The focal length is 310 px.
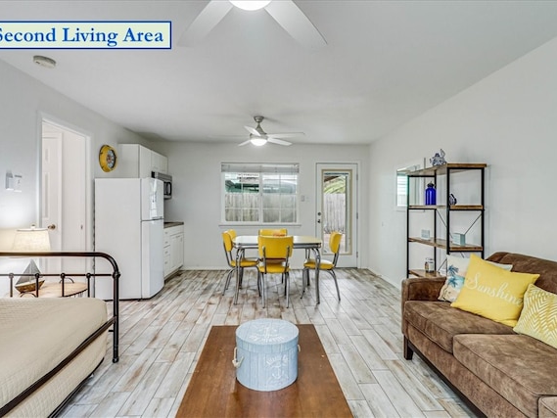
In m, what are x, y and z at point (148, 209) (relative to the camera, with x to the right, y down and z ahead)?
(-1.74, 0.01, 4.19)

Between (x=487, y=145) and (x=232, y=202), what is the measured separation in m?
4.40

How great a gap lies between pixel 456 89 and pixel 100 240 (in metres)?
4.60

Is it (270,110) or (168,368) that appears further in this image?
(270,110)

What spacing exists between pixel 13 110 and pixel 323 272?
16.3ft

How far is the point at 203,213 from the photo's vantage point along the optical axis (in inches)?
241

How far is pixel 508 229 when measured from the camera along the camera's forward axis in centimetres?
271

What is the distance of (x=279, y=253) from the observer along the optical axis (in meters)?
3.84

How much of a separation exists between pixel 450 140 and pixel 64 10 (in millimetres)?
3691

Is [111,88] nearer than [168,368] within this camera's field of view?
No

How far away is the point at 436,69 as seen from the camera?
9.12ft

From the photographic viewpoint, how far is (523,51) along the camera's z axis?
2456 mm

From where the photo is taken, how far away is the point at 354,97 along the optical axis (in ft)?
11.5

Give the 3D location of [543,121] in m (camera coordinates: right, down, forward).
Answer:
(2.01, -0.66, 2.37)

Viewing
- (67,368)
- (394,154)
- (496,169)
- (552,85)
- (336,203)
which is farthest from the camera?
(336,203)

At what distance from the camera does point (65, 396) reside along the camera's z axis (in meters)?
1.76

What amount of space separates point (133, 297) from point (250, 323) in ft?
9.86

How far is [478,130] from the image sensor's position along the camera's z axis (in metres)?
3.10

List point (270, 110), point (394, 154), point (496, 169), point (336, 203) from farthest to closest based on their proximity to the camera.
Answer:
point (336, 203), point (394, 154), point (270, 110), point (496, 169)

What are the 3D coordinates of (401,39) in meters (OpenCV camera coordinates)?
(0.90, -1.24, 2.28)

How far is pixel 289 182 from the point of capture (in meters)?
6.28

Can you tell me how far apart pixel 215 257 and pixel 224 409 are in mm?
4946

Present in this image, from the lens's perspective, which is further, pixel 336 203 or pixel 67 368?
pixel 336 203
